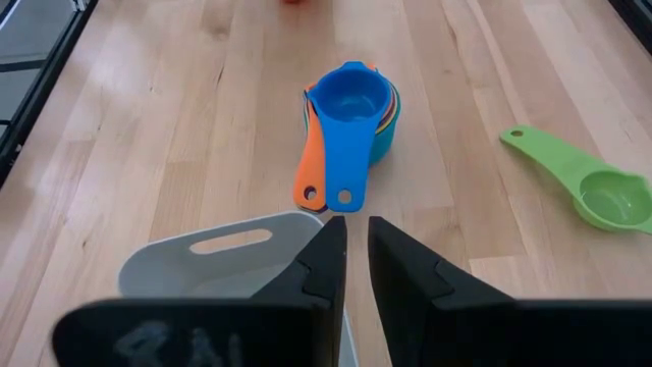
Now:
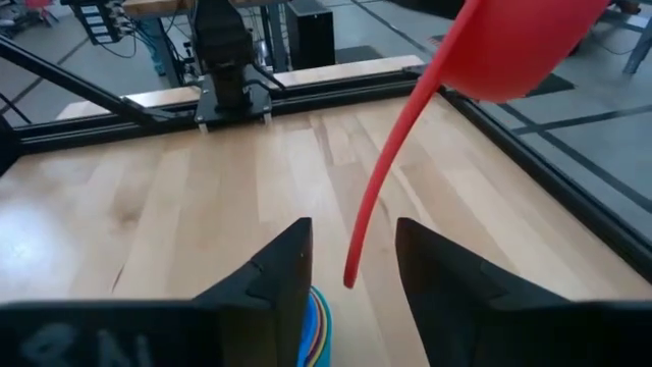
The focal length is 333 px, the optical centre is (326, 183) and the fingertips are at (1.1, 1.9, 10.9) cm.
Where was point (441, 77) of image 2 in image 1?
out of view
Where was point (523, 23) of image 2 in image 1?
out of view
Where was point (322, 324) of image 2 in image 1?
[394, 102]
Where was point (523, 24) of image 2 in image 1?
out of view
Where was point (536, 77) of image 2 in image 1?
out of view
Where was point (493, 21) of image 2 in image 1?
out of view
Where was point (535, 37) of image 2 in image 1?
out of view
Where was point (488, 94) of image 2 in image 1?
out of view
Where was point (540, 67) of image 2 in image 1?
out of view
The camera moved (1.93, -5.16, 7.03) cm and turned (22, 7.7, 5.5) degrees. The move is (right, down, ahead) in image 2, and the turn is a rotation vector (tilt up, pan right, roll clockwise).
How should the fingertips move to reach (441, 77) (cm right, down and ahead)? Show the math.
Same point in image 1: out of view, so can't triangulate
Depth by eye ~ 10.6 cm
Right of the camera = (x - centre x) * depth / focal length = (441 - 326) * 10.6 / 333 = 3.7 cm
Down from the camera = (y - centre y) * depth / focal length = (77 - 183) * 10.6 / 333 = -3.4 cm
From the fingertips = (right, down, depth) - fingertips = (3.7, -3.4, 10.6) - (1.1, 1.9, 10.9) = (2.6, -5.3, -0.3) cm
Would closing now pinch that exact spot? no
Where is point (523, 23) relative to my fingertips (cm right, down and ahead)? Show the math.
Same point in image 1: out of view, so can't triangulate
Depth by eye ~ 8.9 cm
Right of the camera = (x - centre x) * depth / focal length = (523 - 326) * 8.9 / 333 = 5.3 cm
Down from the camera = (y - centre y) * depth / focal length = (23 - 183) * 8.9 / 333 = -4.3 cm
From the fingertips = (right, down, depth) - fingertips = (5.3, -4.3, 8.9) - (1.1, 1.9, 10.9) = (4.2, -6.2, -2.0) cm
Would closing now pinch that exact spot? no
